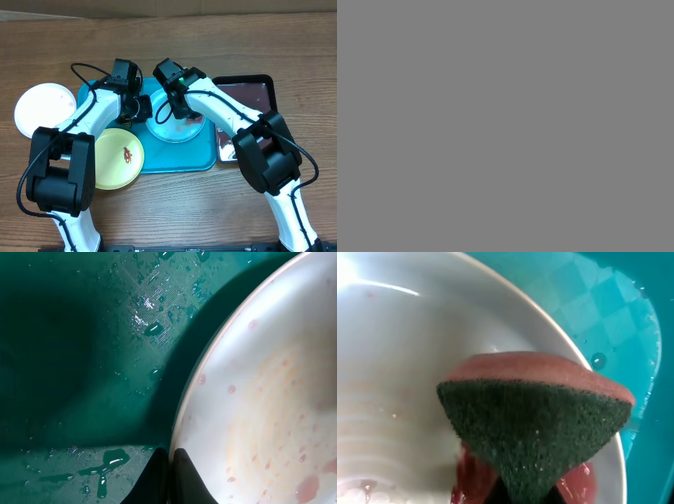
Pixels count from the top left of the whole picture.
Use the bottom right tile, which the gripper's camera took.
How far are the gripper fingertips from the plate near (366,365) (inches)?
approx 2.6 in
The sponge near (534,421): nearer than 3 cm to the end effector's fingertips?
No.
